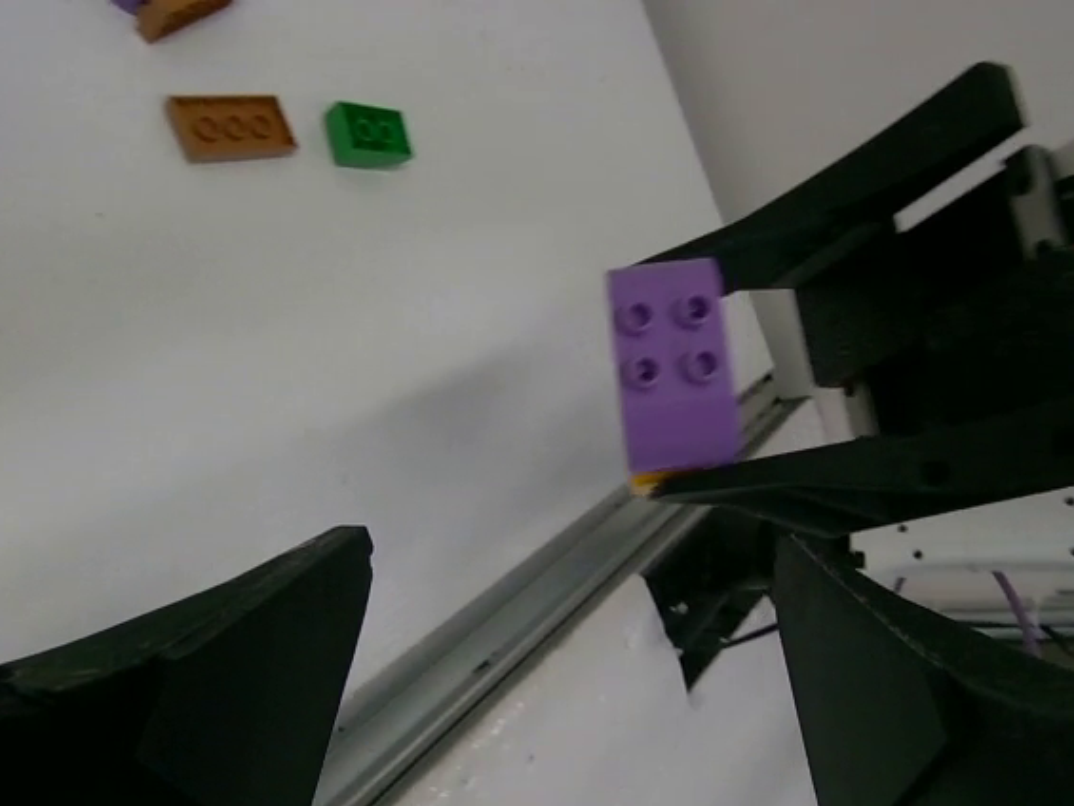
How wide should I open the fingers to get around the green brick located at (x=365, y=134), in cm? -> about 4.9cm
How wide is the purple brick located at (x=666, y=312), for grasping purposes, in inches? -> about 1.2in
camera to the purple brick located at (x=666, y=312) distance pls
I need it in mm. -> about 208mm
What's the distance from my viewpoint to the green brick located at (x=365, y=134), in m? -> about 0.467m
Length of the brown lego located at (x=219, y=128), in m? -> about 0.064m
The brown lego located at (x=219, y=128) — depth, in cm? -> about 40.4cm
